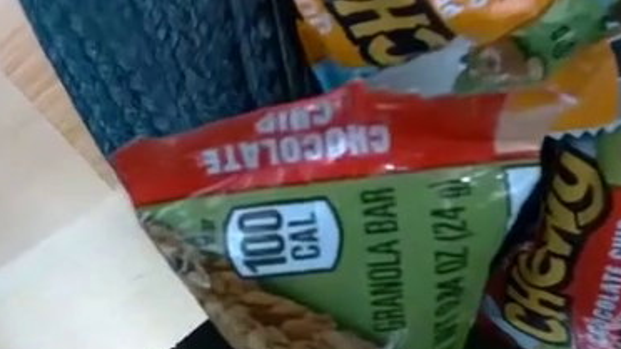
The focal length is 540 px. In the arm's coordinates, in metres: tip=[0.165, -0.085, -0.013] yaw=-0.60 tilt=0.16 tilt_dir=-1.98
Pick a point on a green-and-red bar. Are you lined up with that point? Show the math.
Green-and-red bar: at (353, 299)
Going straight down, the gripper lands at: (331, 306)
Error right in the image ≈ -0.002 m
Error up in the image ≈ 0.028 m
Image right, in the arm's axes = (cos(yaw), sin(yaw)) = (cos(-0.60), sin(-0.60)) = (0.825, -0.565)
Image up, in the arm's axes = (-sin(yaw), cos(yaw)) = (0.565, 0.825)
Move = error right * image right + error up * image up = -0.002 * (0.825, -0.565) + 0.028 * (0.565, 0.825) = (0.014, 0.024) m
Target = tip + move = (0.165, -0.085) + (0.014, 0.024) = (0.179, -0.061) m
Length of the move = sqrt(0.014^2 + 0.024^2) = 0.028 m
Lined up (within 0.02 m)? 0.028 >= 0.02, so no
